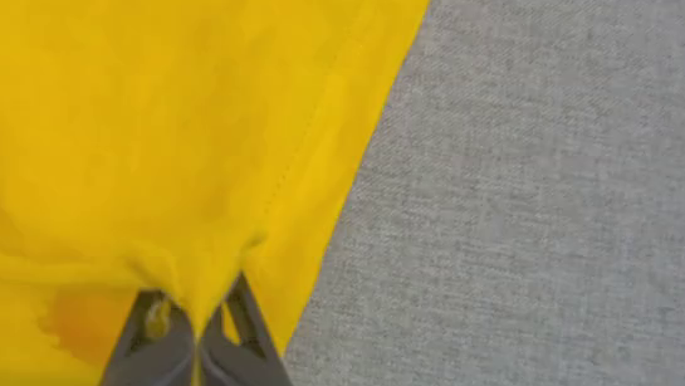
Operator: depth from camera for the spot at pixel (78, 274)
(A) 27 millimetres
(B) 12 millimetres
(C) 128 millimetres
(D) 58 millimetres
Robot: (C) 128 millimetres
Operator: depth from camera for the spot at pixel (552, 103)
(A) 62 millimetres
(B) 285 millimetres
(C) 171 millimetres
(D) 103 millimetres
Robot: (C) 171 millimetres
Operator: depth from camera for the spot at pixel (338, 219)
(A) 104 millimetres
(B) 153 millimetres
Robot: (B) 153 millimetres
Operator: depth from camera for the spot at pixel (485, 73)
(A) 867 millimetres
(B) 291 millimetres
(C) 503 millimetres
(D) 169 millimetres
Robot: (D) 169 millimetres
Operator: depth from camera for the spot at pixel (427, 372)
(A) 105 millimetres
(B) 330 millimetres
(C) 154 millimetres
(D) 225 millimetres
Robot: (C) 154 millimetres
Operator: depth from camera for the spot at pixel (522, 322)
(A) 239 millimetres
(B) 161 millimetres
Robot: (B) 161 millimetres
